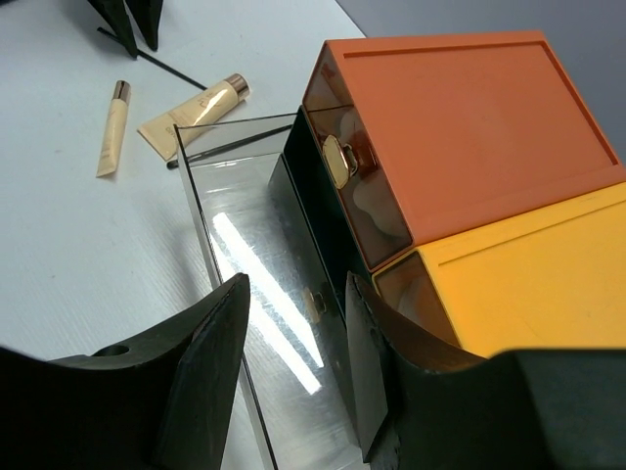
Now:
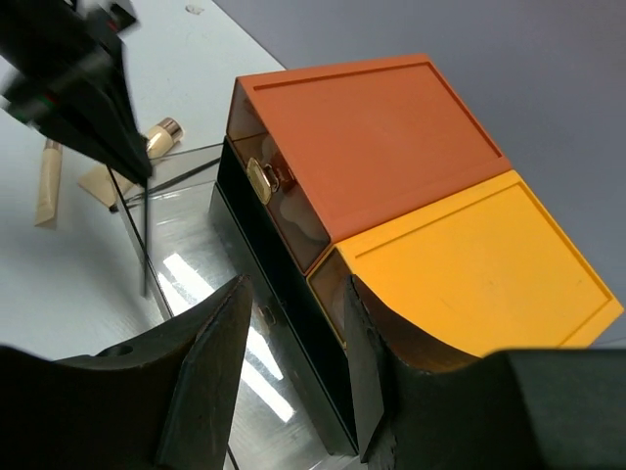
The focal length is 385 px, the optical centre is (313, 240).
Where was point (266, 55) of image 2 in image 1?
[347, 19]
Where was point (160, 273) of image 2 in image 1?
[216, 245]
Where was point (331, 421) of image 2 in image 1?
hidden
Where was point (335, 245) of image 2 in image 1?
[417, 248]
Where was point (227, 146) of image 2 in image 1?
[301, 117]
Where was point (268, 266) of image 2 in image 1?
[327, 252]
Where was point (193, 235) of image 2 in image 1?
[252, 208]
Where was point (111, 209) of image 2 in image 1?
[170, 164]
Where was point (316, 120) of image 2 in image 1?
[409, 99]
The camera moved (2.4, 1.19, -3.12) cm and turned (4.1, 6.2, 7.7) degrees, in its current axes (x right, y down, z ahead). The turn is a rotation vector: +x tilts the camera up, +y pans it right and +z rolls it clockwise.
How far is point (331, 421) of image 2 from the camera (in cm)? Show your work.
Match in image 1: hidden, so can't triangulate
Depth ≈ 39.3 cm
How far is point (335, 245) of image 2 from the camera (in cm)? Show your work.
Match in image 1: (417, 248)
Lens distortion: small
Corrected for the turn = (417, 248) rotated by (-4.1, -6.2, -7.7) degrees = (376, 264)
Parallax in x = 376 - 335 = 41 px
Pixels from centre = 376 - 313 = 63 px
Depth = (focal length × move right - pixels from centre × move ahead) / parallax = (385 × 2.4 - 63 × (-3.12)) / 41 = (924 - (-196.56)) / 41 = 1120.56 / 41 = 27.3 cm
